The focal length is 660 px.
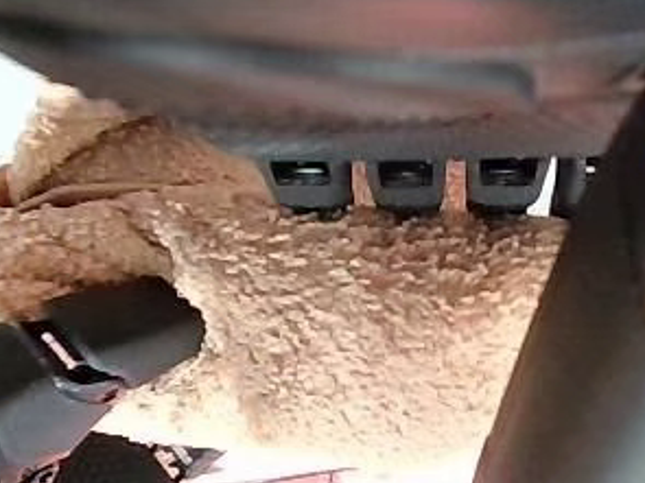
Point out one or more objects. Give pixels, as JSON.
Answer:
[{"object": "cloth", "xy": [339, 322]}]

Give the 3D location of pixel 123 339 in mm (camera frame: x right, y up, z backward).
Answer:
(-40, -21, -145)

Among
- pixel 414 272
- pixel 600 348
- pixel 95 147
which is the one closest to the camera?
pixel 600 348

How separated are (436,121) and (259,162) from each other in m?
0.035

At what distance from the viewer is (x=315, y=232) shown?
12.6cm

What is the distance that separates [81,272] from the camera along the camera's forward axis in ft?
0.504

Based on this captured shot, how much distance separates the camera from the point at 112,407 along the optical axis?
150mm

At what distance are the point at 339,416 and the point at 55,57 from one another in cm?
9.0

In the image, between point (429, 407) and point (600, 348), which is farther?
point (429, 407)

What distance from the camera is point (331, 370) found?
0.442 ft

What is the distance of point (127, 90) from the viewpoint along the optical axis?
7.3 cm

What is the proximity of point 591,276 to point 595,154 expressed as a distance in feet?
0.092

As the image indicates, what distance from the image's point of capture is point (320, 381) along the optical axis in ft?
0.450

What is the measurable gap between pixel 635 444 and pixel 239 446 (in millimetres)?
120

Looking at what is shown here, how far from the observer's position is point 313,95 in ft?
0.222

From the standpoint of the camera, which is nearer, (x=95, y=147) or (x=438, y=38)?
(x=438, y=38)

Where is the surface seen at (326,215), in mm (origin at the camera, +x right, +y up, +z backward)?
(1, 5, -125)

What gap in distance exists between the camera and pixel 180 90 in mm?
70
